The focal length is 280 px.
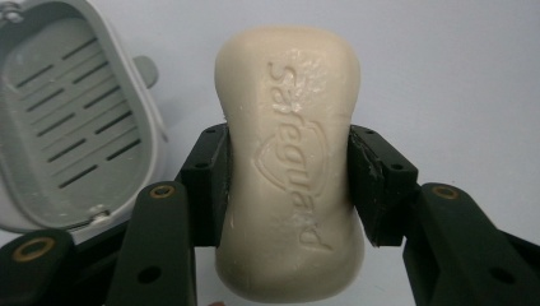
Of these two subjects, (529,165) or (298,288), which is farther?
(529,165)

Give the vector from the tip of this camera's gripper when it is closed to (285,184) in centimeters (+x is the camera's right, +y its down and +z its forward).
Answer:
(0.0, 1.3, -3.1)

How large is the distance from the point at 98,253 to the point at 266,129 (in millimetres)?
50

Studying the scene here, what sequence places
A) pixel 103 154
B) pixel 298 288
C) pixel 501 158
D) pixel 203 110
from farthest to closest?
pixel 501 158, pixel 203 110, pixel 103 154, pixel 298 288

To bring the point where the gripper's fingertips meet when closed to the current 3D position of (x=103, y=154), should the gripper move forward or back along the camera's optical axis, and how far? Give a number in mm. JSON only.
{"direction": "forward", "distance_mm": 36}

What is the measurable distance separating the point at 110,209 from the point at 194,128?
7.6cm

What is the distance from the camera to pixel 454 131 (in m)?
0.216

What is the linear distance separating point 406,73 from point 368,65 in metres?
0.032

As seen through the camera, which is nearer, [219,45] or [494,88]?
[219,45]

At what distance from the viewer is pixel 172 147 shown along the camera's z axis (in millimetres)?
186

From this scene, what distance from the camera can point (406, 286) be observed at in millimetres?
186

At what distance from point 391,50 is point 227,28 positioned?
13.2cm

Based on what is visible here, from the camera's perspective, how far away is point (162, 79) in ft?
0.638

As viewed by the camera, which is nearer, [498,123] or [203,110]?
[203,110]

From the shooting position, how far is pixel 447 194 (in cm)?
6.8

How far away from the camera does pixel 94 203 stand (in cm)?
13.9

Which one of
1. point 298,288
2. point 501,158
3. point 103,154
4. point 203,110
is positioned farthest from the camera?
point 501,158

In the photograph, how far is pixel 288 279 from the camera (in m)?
0.076

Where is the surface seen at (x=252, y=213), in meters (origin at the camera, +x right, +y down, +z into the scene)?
(-0.005, 0.017, 0.077)

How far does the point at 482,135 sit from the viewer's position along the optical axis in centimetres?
21.8

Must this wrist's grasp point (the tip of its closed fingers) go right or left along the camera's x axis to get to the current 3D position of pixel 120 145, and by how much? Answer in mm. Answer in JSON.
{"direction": "left", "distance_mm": 83}

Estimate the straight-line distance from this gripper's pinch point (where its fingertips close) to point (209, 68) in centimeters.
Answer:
12.0

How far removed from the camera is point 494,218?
0.205 m

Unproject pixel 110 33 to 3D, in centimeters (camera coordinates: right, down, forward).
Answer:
(-8.3, -6.2, 14.2)

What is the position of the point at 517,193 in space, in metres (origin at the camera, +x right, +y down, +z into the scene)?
(0.191, 0.031, 0.212)

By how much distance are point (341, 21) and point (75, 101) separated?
19.7 centimetres

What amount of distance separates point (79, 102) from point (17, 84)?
1.40 inches
